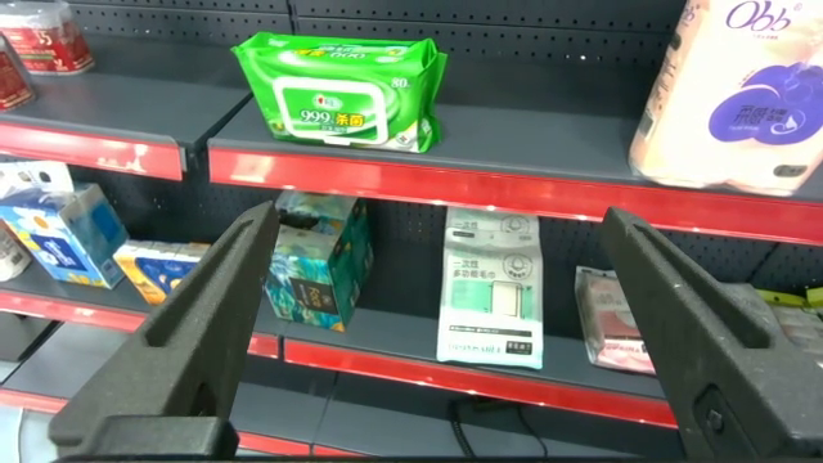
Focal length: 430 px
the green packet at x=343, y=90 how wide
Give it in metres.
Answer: About 0.102 m
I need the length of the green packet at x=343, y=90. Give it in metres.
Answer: About 0.177 m
